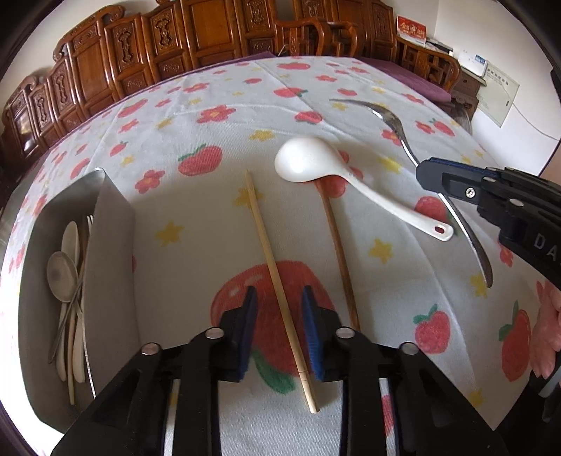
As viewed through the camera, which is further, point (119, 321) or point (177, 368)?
point (119, 321)

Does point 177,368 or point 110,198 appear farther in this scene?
point 110,198

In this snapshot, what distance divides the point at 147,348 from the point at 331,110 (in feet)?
1.029

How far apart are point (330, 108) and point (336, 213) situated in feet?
0.621

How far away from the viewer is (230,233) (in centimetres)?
15.8

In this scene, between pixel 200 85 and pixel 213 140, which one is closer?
pixel 213 140

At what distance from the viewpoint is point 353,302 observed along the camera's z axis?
0.424 feet

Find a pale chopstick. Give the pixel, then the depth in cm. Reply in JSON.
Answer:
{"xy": [265, 240], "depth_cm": 15.3}

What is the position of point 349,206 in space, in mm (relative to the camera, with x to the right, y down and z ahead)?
(56, -26, 168)

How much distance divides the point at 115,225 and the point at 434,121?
460 mm

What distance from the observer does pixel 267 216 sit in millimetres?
165

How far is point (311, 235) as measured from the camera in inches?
6.11

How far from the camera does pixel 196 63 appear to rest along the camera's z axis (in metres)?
0.773

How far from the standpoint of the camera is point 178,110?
0.916 feet

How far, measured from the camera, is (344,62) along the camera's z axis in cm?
42.1

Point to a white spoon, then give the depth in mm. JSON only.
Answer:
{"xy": [302, 160], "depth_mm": 173}

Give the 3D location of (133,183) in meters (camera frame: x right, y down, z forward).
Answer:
(-0.163, -0.061, 0.194)

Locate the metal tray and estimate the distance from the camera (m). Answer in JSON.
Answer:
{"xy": [109, 246], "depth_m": 0.116}

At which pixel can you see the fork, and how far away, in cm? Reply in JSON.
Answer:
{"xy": [393, 121], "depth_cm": 11.0}

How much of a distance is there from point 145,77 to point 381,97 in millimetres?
1149

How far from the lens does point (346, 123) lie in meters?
0.234

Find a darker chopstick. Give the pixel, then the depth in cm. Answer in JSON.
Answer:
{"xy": [337, 246], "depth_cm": 15.0}
